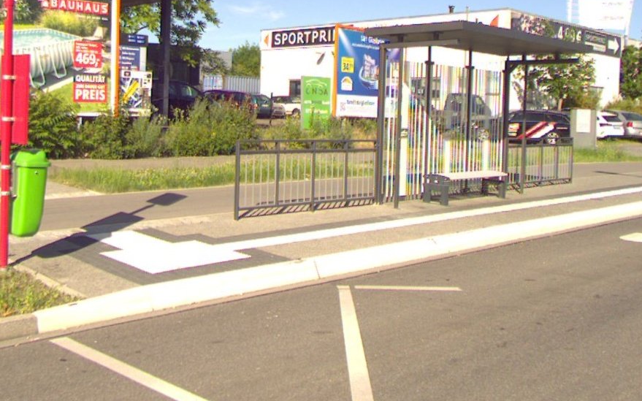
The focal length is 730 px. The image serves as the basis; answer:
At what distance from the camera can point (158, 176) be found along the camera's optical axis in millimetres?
12155

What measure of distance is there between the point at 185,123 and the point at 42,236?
33.8 feet

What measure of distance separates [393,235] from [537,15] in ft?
115

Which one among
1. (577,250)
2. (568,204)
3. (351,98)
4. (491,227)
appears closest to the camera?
(577,250)

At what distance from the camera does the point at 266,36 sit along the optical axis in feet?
164

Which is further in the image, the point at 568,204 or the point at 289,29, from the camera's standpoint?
the point at 289,29

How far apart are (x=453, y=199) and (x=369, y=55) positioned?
38.3 ft

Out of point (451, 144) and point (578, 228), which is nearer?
point (578, 228)

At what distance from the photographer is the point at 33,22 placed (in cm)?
1397

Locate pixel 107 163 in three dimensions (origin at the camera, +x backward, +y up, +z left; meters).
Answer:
(-13.91, 0.69, 4.23)

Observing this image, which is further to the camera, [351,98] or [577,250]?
[351,98]

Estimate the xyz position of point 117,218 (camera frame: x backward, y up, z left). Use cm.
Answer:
(-852, -21, 244)

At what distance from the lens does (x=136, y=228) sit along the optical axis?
8.06 metres

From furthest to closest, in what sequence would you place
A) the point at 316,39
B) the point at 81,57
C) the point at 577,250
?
1. the point at 316,39
2. the point at 81,57
3. the point at 577,250

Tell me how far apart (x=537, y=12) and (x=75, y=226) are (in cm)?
3678

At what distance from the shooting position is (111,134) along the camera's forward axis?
1517cm

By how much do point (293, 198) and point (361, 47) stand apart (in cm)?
1336

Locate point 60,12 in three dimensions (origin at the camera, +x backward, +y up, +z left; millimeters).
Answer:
(-14354, 3763, 5453)

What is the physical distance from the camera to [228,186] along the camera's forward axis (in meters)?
11.9

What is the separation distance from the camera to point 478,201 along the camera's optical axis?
11.9 m

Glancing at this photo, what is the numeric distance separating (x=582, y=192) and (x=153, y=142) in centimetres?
883

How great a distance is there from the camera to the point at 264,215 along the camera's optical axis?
937cm

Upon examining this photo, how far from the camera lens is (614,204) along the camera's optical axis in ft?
41.7
